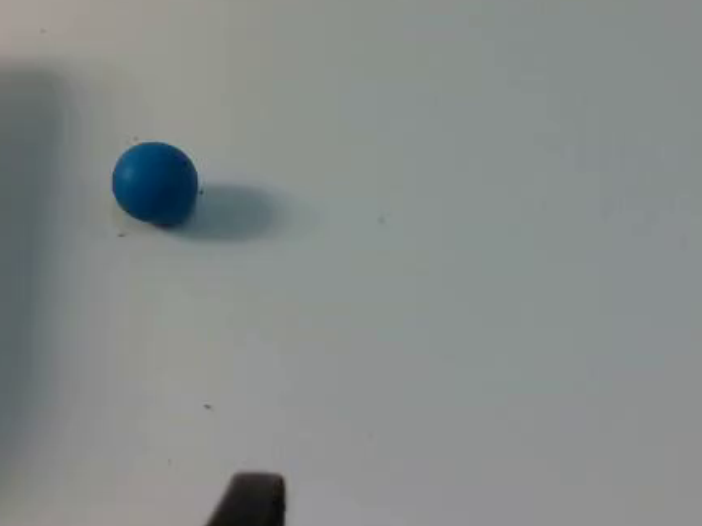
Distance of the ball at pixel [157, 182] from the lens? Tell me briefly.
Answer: Maybe 48.2 cm.
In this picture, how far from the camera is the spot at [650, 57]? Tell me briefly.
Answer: Somewhere near 60.4 cm.
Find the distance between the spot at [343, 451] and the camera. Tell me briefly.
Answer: Maybe 42.1 cm.
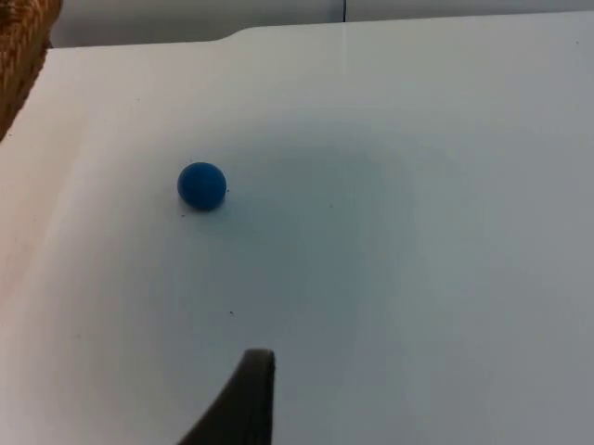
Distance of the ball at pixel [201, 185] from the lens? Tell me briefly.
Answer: Maybe 48.7 cm.
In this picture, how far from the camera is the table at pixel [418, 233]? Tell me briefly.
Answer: Somewhere near 48.8 cm.
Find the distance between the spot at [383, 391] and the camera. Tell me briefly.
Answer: Maybe 39.2 cm.
